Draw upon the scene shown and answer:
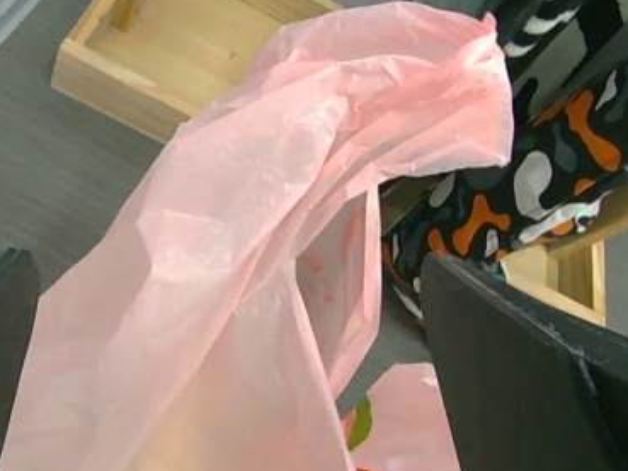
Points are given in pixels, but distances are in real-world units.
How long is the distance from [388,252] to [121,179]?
9.05 inches

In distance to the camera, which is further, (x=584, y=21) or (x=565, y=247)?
(x=565, y=247)

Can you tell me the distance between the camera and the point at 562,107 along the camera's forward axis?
1.333ft

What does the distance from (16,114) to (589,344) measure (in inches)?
20.99

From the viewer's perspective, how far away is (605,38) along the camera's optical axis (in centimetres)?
59.9

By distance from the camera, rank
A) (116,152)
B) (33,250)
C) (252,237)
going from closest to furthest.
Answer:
(252,237) → (33,250) → (116,152)

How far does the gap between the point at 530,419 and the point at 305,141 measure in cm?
14.7

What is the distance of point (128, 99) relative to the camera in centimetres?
55.0

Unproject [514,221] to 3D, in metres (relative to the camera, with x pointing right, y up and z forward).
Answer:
(0.118, 0.009, 0.410)

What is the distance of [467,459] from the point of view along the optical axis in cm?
12.9

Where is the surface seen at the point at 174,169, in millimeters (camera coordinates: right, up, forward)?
(-51, 24, 237)

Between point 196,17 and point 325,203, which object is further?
point 196,17

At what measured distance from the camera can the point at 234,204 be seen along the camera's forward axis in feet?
0.78

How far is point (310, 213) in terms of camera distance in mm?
239

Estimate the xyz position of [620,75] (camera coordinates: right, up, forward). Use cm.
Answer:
(16.4, 8.7, 37.1)

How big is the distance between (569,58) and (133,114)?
15.59 inches

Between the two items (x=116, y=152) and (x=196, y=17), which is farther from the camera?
(x=196, y=17)

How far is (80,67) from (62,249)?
0.15m

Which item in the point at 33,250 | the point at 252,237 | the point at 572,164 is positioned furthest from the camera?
the point at 33,250

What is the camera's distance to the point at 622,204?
676 mm

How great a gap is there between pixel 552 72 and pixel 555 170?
286 mm

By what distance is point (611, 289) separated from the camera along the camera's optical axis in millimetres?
783

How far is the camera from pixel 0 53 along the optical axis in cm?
54.7
